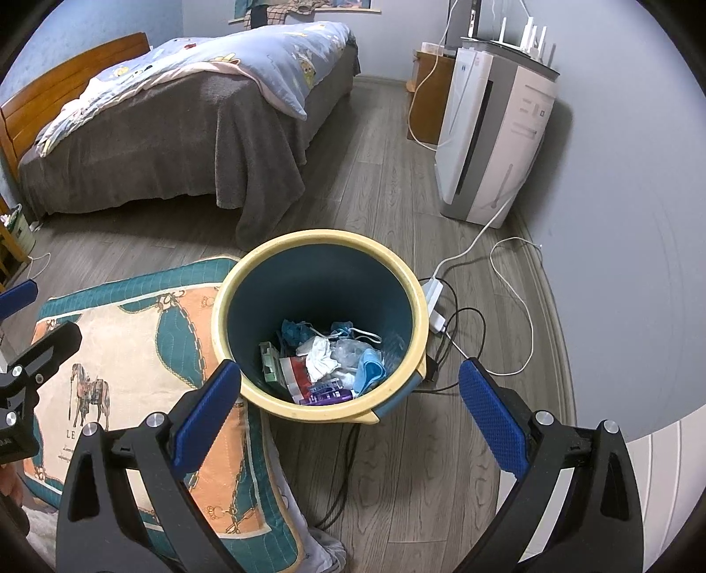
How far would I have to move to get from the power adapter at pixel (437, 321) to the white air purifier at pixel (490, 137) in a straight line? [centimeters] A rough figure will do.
Roughly 53 centimeters

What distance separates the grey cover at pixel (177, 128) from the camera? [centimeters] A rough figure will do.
Roughly 49 centimeters

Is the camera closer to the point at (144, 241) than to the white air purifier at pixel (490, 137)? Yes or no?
No

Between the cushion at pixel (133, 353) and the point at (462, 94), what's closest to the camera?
The cushion at pixel (133, 353)

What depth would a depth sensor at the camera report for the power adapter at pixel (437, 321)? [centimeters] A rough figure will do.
Roughly 58 centimeters

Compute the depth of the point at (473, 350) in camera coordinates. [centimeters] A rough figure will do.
Roughly 57 centimeters

